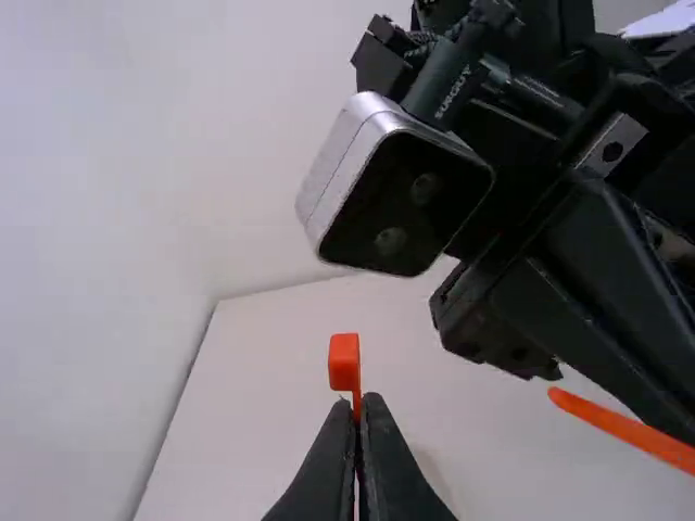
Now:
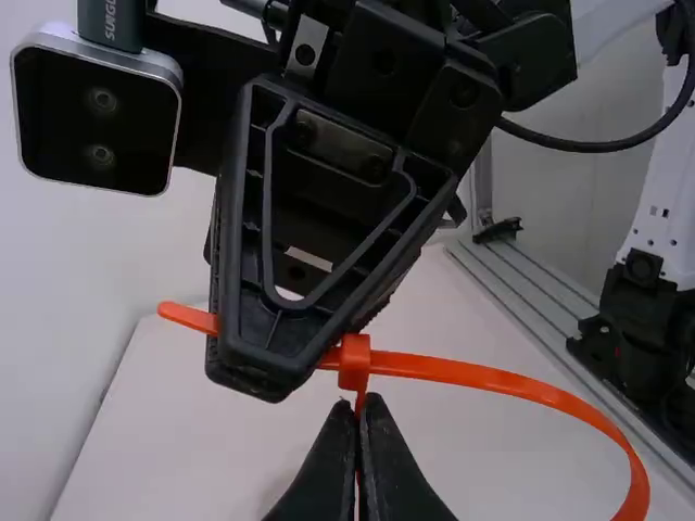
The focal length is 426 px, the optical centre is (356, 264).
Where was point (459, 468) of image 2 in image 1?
[520, 466]
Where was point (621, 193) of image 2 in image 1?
out of view
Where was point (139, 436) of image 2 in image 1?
[224, 409]
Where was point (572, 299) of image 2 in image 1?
hidden
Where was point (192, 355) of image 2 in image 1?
[268, 339]
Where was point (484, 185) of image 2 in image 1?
hidden
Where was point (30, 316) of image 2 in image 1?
[138, 296]
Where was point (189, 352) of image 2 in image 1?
[265, 336]
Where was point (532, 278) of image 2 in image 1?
hidden
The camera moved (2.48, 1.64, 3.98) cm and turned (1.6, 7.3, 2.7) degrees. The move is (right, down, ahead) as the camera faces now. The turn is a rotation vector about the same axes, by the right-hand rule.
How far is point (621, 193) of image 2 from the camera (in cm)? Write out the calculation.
Match in image 1: out of view, so can't triangulate
Estimated depth ≈ 103.6 cm
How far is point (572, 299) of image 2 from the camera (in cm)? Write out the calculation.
Match in image 1: hidden, so can't triangulate
Estimated depth ≈ 65.9 cm
